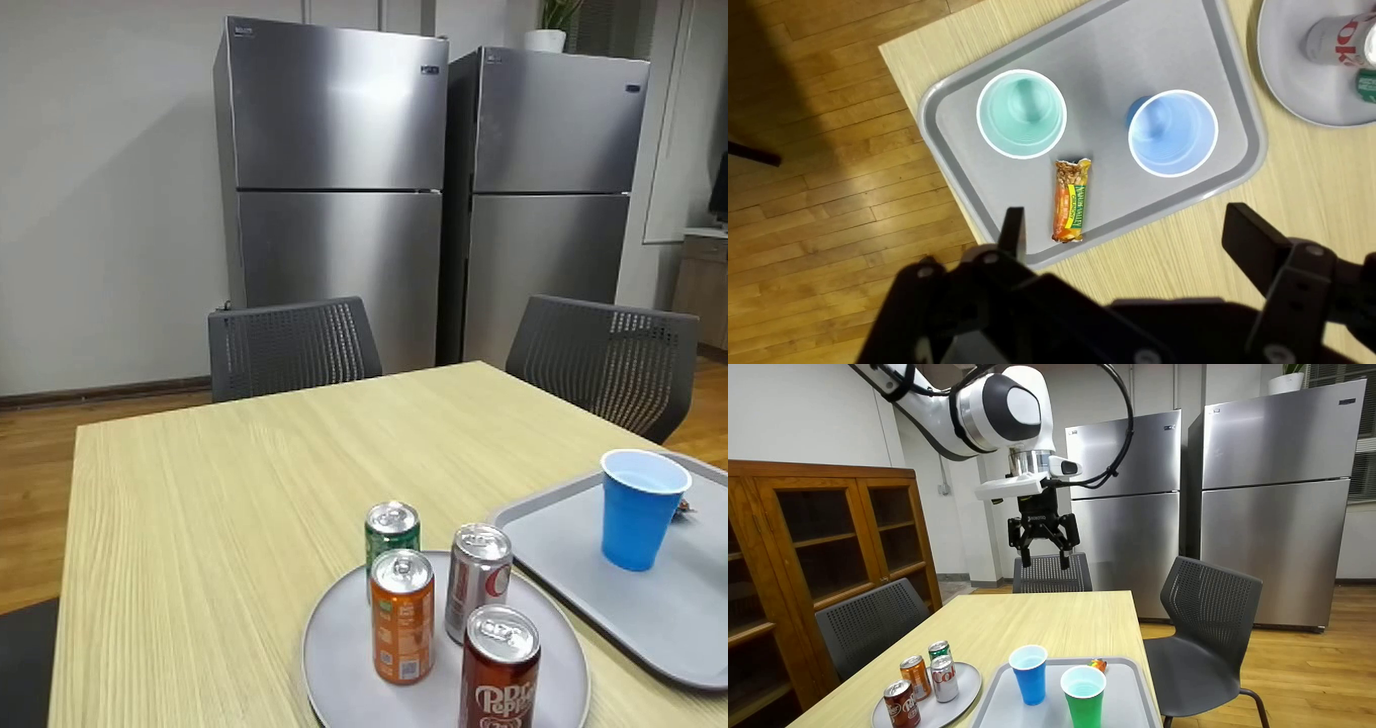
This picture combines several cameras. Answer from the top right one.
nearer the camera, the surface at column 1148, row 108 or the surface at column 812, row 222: the surface at column 1148, row 108
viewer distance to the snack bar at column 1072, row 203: 50.9 cm
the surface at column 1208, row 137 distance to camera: 39.6 cm
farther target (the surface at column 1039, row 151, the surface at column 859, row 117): the surface at column 859, row 117
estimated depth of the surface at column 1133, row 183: 52.9 cm
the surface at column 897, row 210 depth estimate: 134.4 cm
